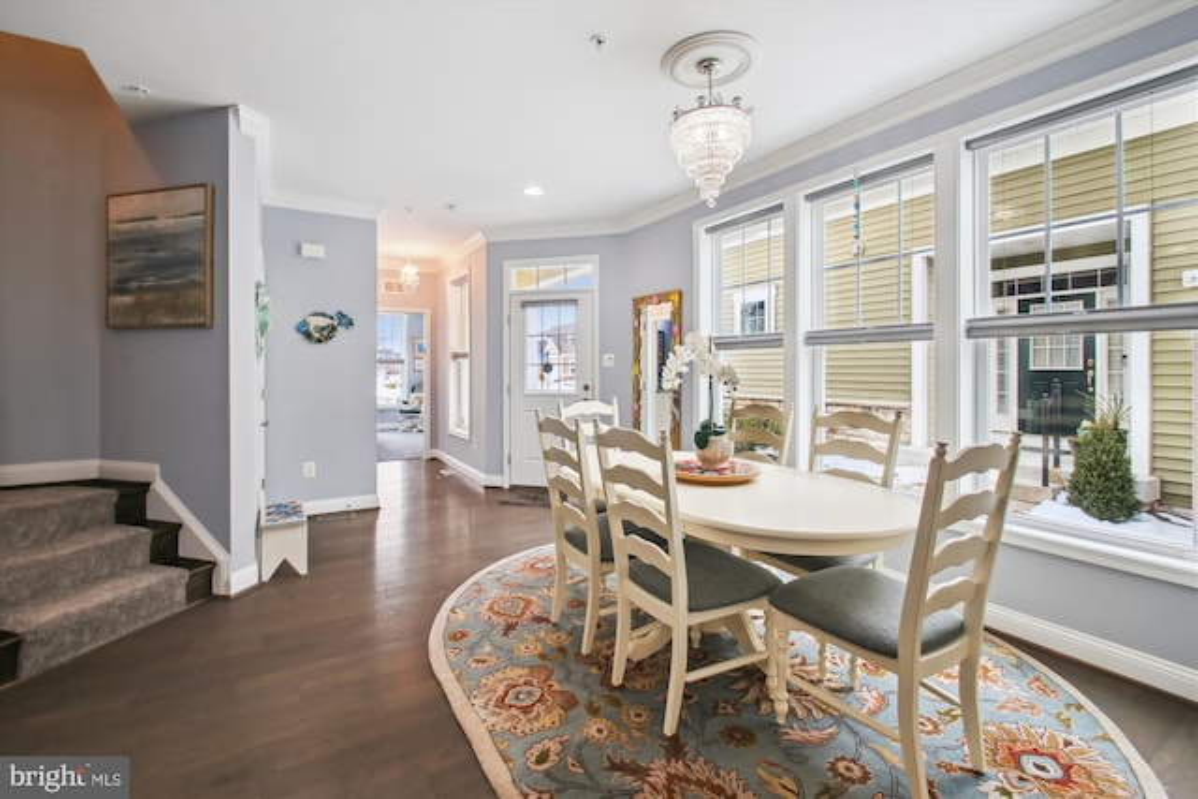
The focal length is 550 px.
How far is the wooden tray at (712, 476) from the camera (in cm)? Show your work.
Edge pixels: (674, 472), (759, 473)
True size ~ 36.0 cm
Size in the image = sqrt((759 - 674)**2 + (473 - 472)**2) = 85 px
Depth = focal length * true size / size in the image = 550 * 36.0 / 85 = 232.9 cm
